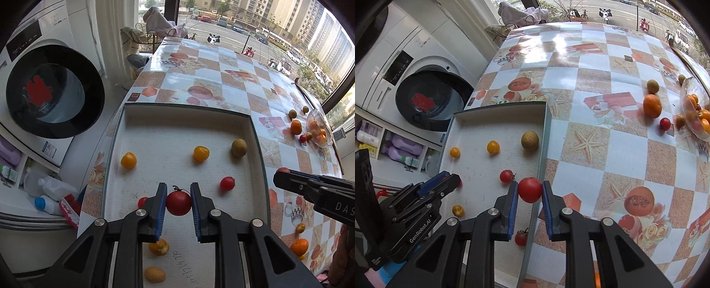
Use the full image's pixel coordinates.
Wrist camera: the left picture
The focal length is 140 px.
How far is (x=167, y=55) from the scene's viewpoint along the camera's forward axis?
32.4 cm

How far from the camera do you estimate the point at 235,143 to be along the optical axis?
0.195m

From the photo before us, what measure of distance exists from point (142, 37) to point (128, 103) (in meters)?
0.709

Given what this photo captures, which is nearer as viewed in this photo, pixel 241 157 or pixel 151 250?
pixel 151 250

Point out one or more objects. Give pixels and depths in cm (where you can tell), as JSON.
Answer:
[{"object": "orange", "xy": [299, 246]}, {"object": "brownish round fruit", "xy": [239, 148], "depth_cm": 18.9}, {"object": "washing machine", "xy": [55, 93]}, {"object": "white tray", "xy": [177, 117], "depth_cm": 21.3}, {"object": "red tomato", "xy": [178, 203], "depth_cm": 10.7}]

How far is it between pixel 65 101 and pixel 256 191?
0.808 meters

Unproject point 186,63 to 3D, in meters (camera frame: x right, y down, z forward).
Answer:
(0.020, -0.234, 0.310)

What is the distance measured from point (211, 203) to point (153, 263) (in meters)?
0.124

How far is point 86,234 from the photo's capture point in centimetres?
5.2

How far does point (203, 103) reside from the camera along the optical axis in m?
0.249

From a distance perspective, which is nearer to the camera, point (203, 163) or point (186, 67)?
point (203, 163)

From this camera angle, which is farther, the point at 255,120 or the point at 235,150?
the point at 255,120

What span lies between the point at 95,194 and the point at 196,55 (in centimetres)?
43.2

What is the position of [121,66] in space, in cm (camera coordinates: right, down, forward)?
(-43.7, -64.8, 83.3)

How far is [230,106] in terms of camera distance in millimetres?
255

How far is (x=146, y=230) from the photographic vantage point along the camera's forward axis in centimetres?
6.8

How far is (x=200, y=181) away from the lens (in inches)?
7.17

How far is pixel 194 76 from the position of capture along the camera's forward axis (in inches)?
11.26
